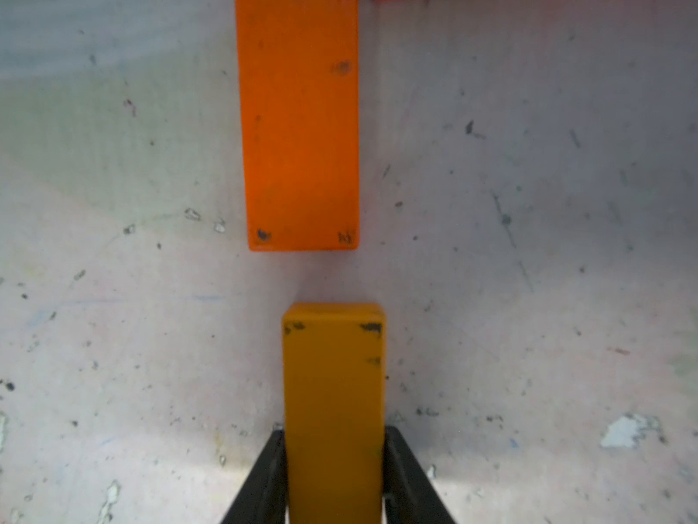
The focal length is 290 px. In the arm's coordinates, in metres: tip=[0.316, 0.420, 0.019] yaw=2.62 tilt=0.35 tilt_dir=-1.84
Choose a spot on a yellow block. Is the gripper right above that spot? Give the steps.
Yellow block: at (354, 405)
Spot straight below the gripper: (329, 439)
Error right in the picture ≈ 0.008 m
Error up in the picture ≈ 0.018 m
Picture right, in the arm's axes = (cos(yaw), sin(yaw)) = (cos(2.62), sin(2.62)) = (-0.867, 0.498)
Picture up, in the arm's axes = (-sin(yaw), cos(yaw)) = (-0.498, -0.867)
Move = error right * picture right + error up * picture up = 0.008 * (-0.867, 0.498) + 0.018 * (-0.498, -0.867) = (-0.016, -0.012) m
Goal = tip + move = (0.316, 0.420) + (-0.016, -0.012) = (0.300, 0.408) m
Length of the move = sqrt((-0.016)^2 + (-0.012)^2) = 0.02000 m
Lined up (within 0.02 m)? 0.02000 >= 0.02, so no
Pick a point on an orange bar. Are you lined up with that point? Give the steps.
Orange bar: at (295, 39)
Spot straight below the gripper: (329, 439)
Error right in the picture ≈ -0.007 m
Error up in the picture ≈ 0.103 m
Picture right, in the arm's axes = (cos(yaw), sin(yaw)) = (cos(2.62), sin(2.62)) = (-0.867, 0.498)
Picture up, in the arm's axes = (-sin(yaw), cos(yaw)) = (-0.498, -0.867)
Move = error right * picture right + error up * picture up = -0.007 * (-0.867, 0.498) + 0.103 * (-0.498, -0.867) = (-0.045, -0.093) m
Goal = tip + move = (0.316, 0.420) + (-0.045, -0.093) = (0.271, 0.327) m
Length of the move = sqrt((-0.045)^2 + (-0.093)^2) = 0.103 m
Lined up (within 0.02 m)? 0.103 >= 0.02, so no
